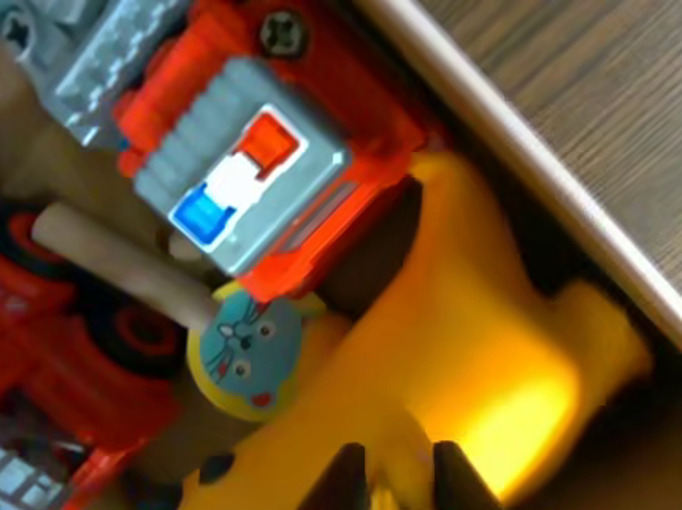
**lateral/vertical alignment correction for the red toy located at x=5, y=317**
10.8cm left; 0.3cm up.

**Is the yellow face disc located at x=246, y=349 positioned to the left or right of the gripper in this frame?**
Left.

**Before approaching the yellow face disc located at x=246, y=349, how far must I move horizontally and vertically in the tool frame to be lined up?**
5.2cm left; 2.2cm down.

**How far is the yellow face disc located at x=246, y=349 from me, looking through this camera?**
17.2cm.

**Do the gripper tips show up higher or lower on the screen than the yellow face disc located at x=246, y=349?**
Lower.

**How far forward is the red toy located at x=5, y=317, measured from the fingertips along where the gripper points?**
5.0cm.

